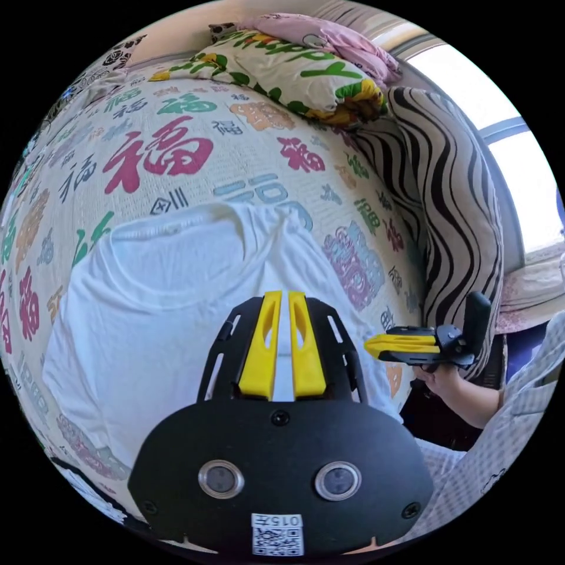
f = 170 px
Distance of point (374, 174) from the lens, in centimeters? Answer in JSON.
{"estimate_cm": 48.3}
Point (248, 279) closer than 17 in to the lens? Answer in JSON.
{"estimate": true}
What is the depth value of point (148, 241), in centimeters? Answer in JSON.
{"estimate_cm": 16.9}
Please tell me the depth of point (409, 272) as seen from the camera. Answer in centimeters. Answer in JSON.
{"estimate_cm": 45.4}
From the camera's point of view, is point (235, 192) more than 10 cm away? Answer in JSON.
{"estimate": true}
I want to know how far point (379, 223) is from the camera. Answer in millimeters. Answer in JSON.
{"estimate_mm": 416}
